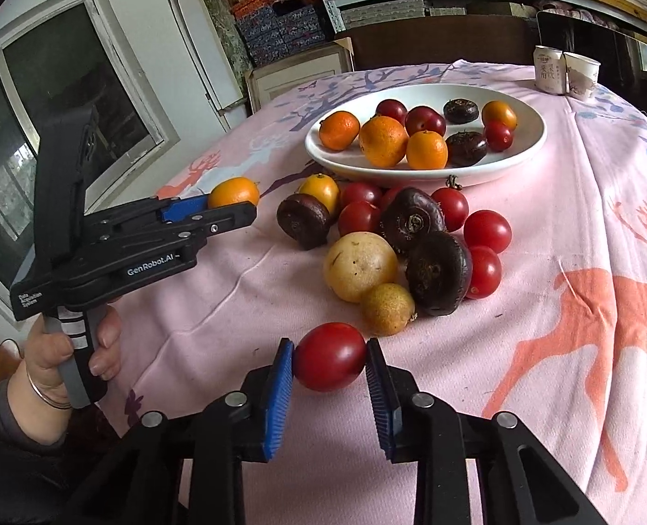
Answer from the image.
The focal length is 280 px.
From where this photo was taken, how far away is the spot at pixel (x=476, y=69)? Give it in cm. Tell me briefly.
The depth of the spot at pixel (x=476, y=69) is 45.4 centimetres.

The spot at pixel (x=140, y=145) is how far from the camera? Give it in cm. Answer in a sentence.
The camera sees the spot at pixel (x=140, y=145) at a depth of 112.3 centimetres.

Now find how far the spot at pixel (x=310, y=310) is from the spot at pixel (x=187, y=161). Give it in cm. Answer in a sentence.
Going straight from the spot at pixel (x=187, y=161) to the spot at pixel (x=310, y=310) covers 142.0 centimetres.

depth of the spot at pixel (x=255, y=477)
Give it in cm. Answer in a sentence.
Seen from the camera, the spot at pixel (x=255, y=477) lies at a depth of 10.3 centimetres.

I want to know how far the spot at pixel (x=476, y=69) is from the spot at pixel (x=518, y=309). Give it in cm. Answer in a sentence.
The spot at pixel (x=518, y=309) lies at a distance from the spot at pixel (x=476, y=69) of about 60.8 centimetres.

Is the spot at pixel (x=518, y=309) out past 9.9 centimetres from the camera? Reply YES or NO.
YES

What's farther from the viewpoint: the spot at pixel (x=132, y=168) or the spot at pixel (x=187, y=161)? Answer in a sentence.
Between the spot at pixel (x=132, y=168) and the spot at pixel (x=187, y=161), the object deeper in the scene is the spot at pixel (x=187, y=161).

